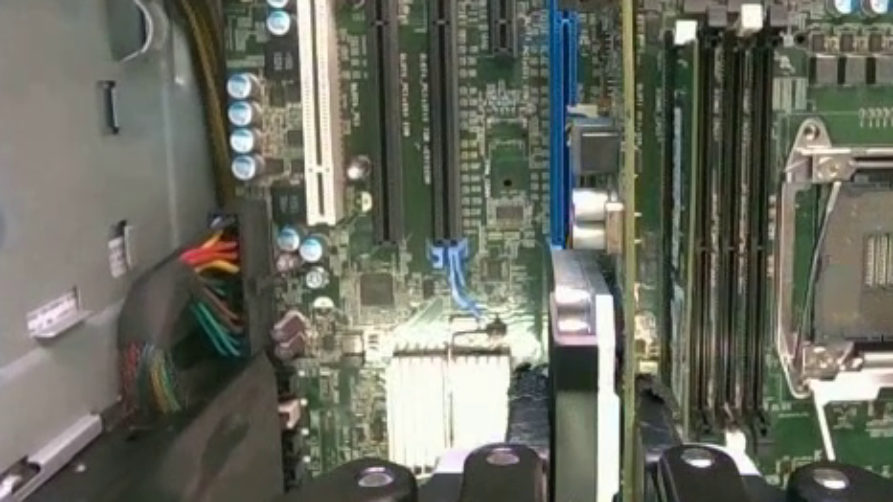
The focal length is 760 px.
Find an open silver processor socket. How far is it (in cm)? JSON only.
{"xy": [884, 255], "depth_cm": 27.1}
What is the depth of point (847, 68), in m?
0.26
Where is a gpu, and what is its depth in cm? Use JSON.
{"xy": [585, 349], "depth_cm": 13.1}
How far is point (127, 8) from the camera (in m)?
0.21
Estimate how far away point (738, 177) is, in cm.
26.3
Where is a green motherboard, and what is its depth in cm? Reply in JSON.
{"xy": [495, 177], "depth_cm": 26.5}
